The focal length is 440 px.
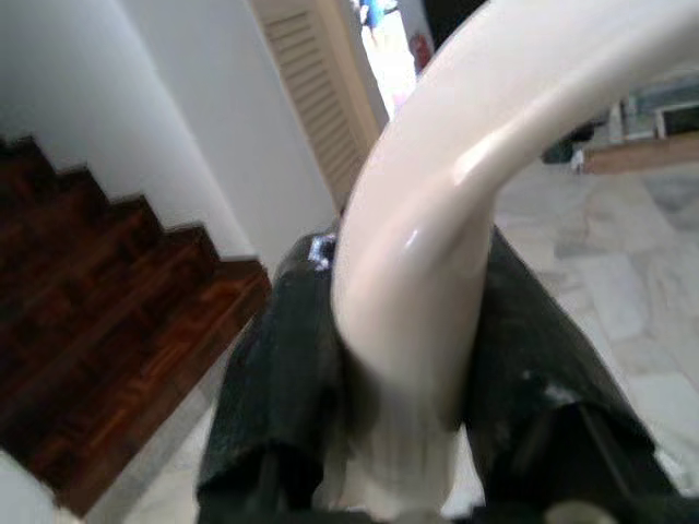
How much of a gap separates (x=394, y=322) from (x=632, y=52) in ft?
0.156

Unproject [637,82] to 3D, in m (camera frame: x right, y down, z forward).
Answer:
(0.041, -0.025, 0.064)

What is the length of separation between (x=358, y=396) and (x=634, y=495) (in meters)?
0.041

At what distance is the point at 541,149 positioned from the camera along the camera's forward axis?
0.067 m

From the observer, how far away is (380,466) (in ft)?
0.235

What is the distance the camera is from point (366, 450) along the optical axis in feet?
0.228

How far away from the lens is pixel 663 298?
3.320 feet

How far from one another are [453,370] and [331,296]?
0.067 feet

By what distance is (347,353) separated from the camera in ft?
0.199

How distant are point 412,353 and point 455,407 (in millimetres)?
15

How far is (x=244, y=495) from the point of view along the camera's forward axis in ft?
0.207

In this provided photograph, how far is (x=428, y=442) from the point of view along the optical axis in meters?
0.069

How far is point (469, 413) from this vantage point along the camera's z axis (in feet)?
0.214

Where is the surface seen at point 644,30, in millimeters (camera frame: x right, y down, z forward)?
(38, -29, 57)

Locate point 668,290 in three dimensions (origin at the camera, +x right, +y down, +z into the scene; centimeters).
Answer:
(73.7, 9.0, 102.5)

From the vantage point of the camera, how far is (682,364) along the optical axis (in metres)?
0.892
